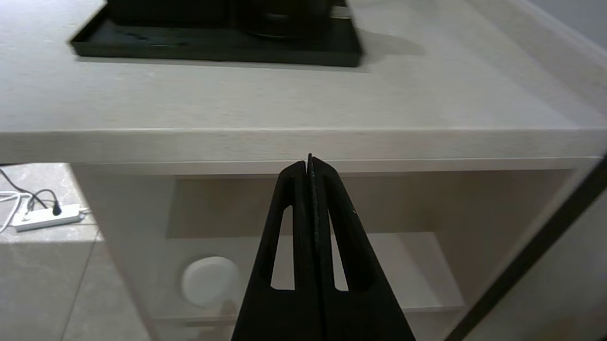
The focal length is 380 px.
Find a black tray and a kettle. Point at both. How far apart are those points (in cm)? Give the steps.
Black tray: pixel (104, 38), depth: about 47.0 cm
Kettle: pixel (284, 4), depth: about 46.1 cm
Gap in the image plane: about 22.9 cm
Depth gap = 47.0 - 46.1 = 0.9 cm
Straight-line distance = sqrt(gap in the image plane^2 + depth gap^2) = sqrt(22.9^2 + 0.9^2) = 22.9 cm
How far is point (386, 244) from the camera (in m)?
0.769
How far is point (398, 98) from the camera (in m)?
0.409
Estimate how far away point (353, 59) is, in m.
0.441
